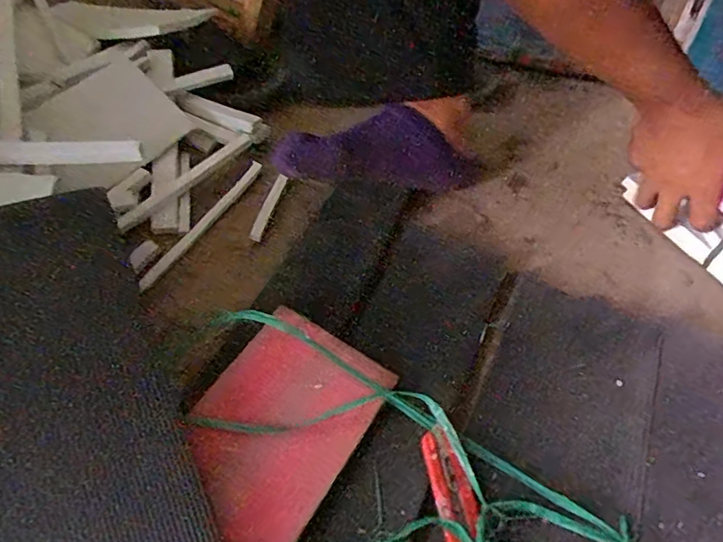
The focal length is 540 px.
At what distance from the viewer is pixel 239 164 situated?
620 millimetres

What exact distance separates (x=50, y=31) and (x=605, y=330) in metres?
0.684

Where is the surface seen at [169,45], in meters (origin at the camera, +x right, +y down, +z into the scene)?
(-0.242, -0.284, 0.669)

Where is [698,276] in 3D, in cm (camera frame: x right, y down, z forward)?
(36.1, 0.6, 60.4)

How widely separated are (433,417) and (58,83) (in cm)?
55.8

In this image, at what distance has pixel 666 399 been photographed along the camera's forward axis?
1.765ft

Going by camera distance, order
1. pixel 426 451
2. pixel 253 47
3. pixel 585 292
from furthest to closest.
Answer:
pixel 253 47 → pixel 585 292 → pixel 426 451

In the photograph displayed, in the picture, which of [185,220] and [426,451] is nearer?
[426,451]

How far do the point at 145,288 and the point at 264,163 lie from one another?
0.202 m

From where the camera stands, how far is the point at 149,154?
59.0 centimetres

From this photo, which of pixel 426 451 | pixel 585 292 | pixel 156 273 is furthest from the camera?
pixel 585 292

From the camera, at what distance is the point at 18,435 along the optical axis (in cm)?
45.1

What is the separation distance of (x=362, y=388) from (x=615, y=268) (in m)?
0.336

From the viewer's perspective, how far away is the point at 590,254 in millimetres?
629

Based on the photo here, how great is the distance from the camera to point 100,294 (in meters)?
0.498

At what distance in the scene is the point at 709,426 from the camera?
0.514 m

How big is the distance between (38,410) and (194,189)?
0.267 meters

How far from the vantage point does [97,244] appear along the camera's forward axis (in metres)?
0.511

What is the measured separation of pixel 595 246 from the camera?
63.4cm

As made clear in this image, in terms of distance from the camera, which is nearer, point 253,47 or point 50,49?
point 50,49

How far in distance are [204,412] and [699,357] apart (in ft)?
1.570

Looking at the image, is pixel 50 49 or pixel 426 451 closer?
pixel 426 451

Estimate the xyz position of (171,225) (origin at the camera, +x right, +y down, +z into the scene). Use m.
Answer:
(-0.201, -0.048, 0.560)
